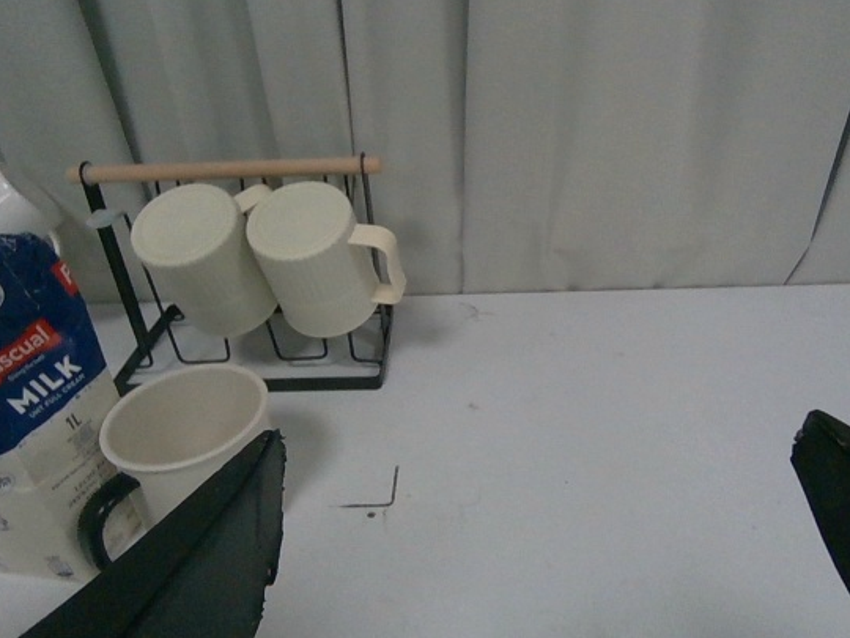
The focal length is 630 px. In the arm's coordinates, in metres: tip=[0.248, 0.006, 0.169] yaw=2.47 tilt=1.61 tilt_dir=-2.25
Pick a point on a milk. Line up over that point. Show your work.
Milk: at (22, 413)
Spot straight below the gripper: below the image
Offset right in the image ≈ -0.232 m
Offset up in the image ≈ 0.170 m
Image right, in the arm's axes = (cos(yaw), sin(yaw)) = (cos(2.47), sin(2.47)) = (-0.783, 0.622)
Image up, in the arm's axes = (-sin(yaw), cos(yaw)) = (-0.622, -0.783)
Move = offset right × image right + offset up × image up = -0.232 × (-0.783, 0.622) + 0.170 × (-0.622, -0.783) = (0.076, -0.277) m
Target = tip + move = (0.248, 0.006) + (0.076, -0.277) = (0.324, -0.271) m
Distance to move = √(0.076² + (-0.277)²) = 0.287 m
Lined up already (within 0.02 m)? 0.287 ≥ 0.02, so no
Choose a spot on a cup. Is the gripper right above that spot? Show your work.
Cup: at (181, 435)
Spot straight below the gripper: below the image
Offset right in the image ≈ -0.203 m
Offset up in the image ≈ 0.249 m
Image right, in the arm's axes = (cos(yaw), sin(yaw)) = (cos(2.47), sin(2.47)) = (-0.783, 0.622)
Image up, in the arm's axes = (-sin(yaw), cos(yaw)) = (-0.622, -0.783)
Move = offset right × image right + offset up × image up = -0.203 × (-0.783, 0.622) + 0.249 × (-0.622, -0.783) = (0.004, -0.321) m
Target = tip + move = (0.248, 0.006) + (0.004, -0.321) = (0.252, -0.315) m
Distance to move = √(0.004² + (-0.321)²) = 0.321 m
Lined up (within 0.02 m)? 0.321 ≥ 0.02, so no
